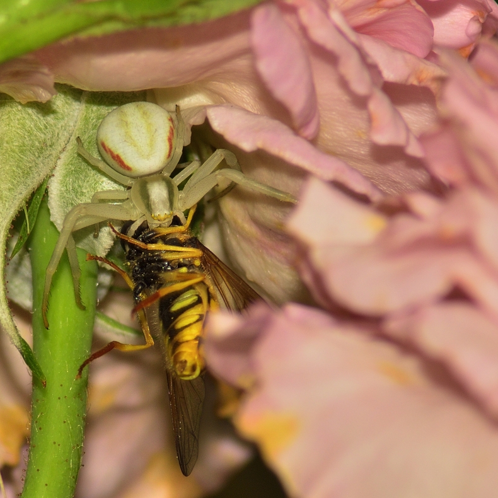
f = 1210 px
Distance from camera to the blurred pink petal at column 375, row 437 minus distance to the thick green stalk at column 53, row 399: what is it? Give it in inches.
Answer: Looks like -0.8 inches.
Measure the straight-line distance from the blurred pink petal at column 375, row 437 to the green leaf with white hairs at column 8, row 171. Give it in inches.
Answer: I get 1.4 inches.
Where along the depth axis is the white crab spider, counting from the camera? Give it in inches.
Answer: Roughly 3.6 inches from the viewpoint.
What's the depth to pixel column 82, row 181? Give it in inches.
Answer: I'd estimate 3.6 inches.
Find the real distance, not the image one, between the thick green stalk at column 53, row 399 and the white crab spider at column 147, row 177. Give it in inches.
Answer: Around 0.7 inches.
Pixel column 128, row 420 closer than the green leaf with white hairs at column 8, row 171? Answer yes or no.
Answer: No.
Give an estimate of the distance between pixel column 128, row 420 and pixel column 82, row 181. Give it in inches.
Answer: I get 1.5 inches.
